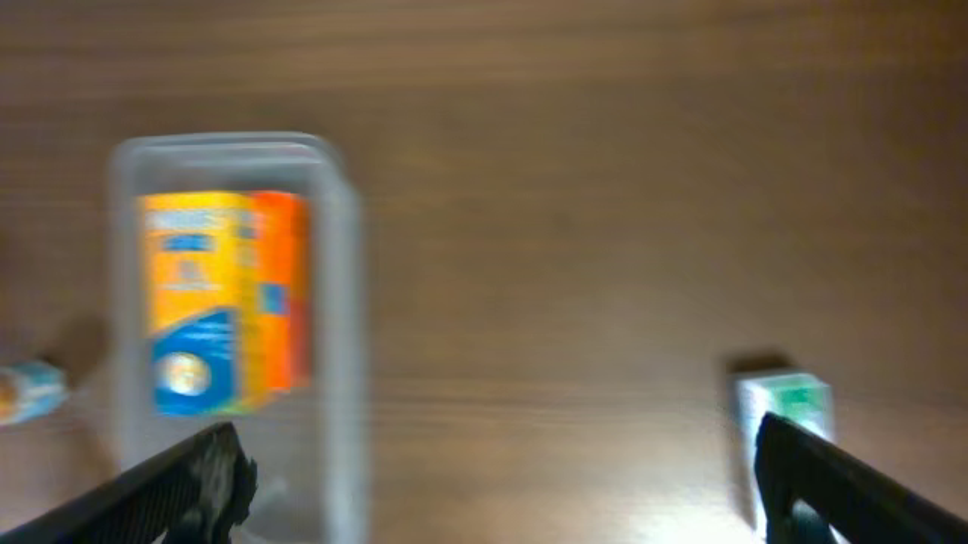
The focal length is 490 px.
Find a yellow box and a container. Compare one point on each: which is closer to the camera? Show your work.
Yellow box: pixel (200, 233), depth ≈ 31.0 cm
Container: pixel (304, 435), depth ≈ 39.4 cm
Depths: 31.0 < 39.4
Closer: yellow box
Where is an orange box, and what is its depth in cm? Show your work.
Pixel: (280, 206)
Edge pixels: (279, 193), (286, 391)
Size in pixels = sqrt((286 - 279)^2 + (391 - 193)^2) = 198 px
True size ≈ 14.3 cm
Distance from the camera = focal length * true size / size in pixels = 490 * 14.3 / 198 = 35.4 cm
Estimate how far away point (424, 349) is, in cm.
39.4
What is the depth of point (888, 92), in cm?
39.1
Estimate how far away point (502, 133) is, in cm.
39.6
